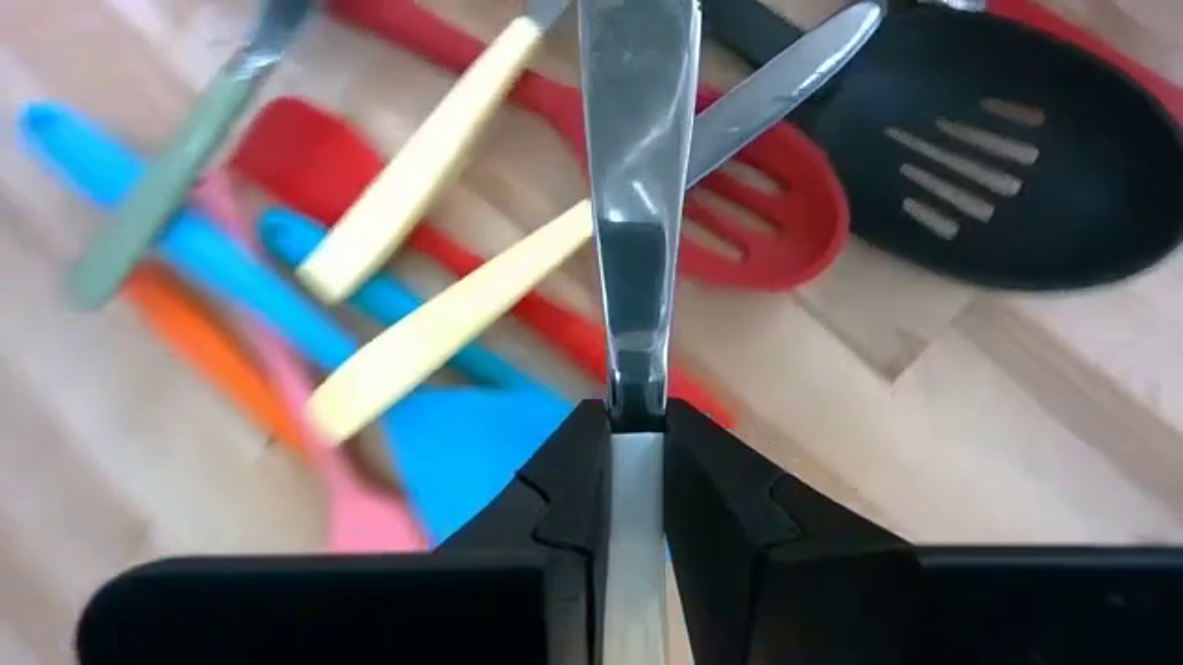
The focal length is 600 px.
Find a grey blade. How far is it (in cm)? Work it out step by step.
Position in the image: (769, 93)
Opposite edges: (763, 67), (794, 108)
Size in the image = sqrt((794 - 763)^2 + (108 - 67)^2) = 51 px
True size ≈ 1.5 cm
Depth = focal length * true size / size in the image = 600 * 1.5 / 51 = 17.6 cm
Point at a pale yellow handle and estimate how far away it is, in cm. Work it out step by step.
Position in the image: (383, 213)
Opposite edges: (407, 143), (450, 180)
Size in the image = sqrt((450 - 407)^2 + (180 - 143)^2) = 57 px
True size ≈ 1.7 cm
Depth = focal length * true size / size in the image = 600 * 1.7 / 57 = 17.9 cm
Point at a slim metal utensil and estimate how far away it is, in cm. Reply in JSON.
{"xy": [121, 242], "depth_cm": 19.9}
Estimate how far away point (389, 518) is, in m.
0.200
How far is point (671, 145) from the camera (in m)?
0.091
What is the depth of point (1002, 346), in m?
0.182
